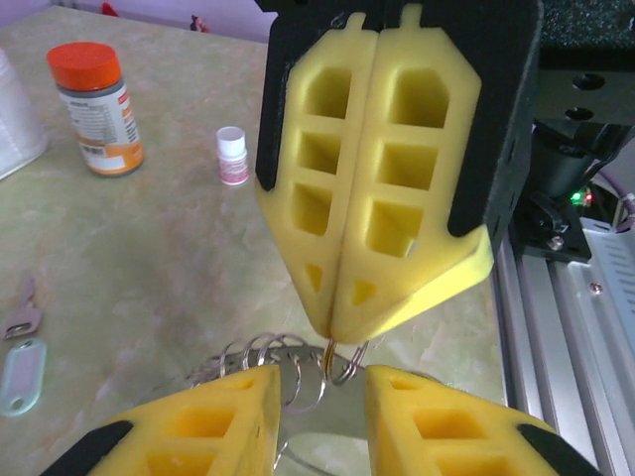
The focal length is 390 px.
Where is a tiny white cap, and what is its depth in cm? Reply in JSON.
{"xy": [230, 140], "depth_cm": 35.5}
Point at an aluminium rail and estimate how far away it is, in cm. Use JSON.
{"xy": [585, 327], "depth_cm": 31.0}
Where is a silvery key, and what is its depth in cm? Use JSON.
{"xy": [24, 307], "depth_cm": 27.4}
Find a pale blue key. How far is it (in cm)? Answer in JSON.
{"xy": [20, 362], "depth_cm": 24.7}
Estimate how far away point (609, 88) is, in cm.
9.3
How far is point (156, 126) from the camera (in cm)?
44.6
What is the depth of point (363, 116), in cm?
7.5
